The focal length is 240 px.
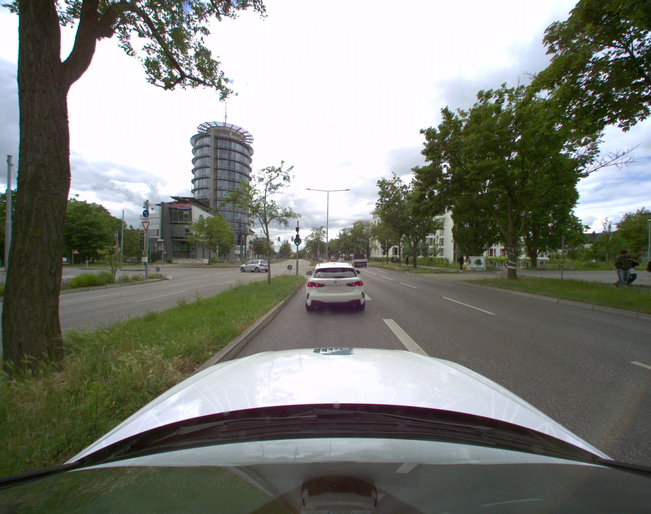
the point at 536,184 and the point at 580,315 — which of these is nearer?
the point at 580,315

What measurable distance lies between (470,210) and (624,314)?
9.77m

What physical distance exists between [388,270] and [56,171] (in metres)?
27.6

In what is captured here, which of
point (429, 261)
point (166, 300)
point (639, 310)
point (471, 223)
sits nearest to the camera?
point (639, 310)

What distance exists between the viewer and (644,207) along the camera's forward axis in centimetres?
5378

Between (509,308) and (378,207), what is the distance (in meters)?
24.0

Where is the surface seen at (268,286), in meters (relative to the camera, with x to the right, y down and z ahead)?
(-2.80, 1.40, 11.13)

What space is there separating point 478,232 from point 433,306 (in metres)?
24.4

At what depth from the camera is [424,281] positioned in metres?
15.7

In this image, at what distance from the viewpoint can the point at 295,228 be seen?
62.0ft

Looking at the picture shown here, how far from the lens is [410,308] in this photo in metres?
7.43

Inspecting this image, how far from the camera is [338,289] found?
6.67 meters

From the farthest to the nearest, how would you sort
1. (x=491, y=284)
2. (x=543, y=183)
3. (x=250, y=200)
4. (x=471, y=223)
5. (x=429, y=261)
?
(x=429, y=261), (x=471, y=223), (x=543, y=183), (x=491, y=284), (x=250, y=200)

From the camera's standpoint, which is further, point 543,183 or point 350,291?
point 543,183

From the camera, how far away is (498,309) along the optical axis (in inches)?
281

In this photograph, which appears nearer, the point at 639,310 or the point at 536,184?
the point at 639,310

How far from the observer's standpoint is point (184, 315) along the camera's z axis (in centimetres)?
572

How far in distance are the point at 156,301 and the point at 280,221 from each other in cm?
596

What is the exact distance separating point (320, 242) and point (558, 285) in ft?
174

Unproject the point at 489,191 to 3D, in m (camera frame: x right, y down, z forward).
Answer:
(9.43, -3.74, 14.43)

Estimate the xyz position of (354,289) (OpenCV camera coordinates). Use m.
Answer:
(0.67, 0.92, 6.73)

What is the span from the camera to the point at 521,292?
9.58m

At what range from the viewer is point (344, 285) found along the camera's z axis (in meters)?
6.70
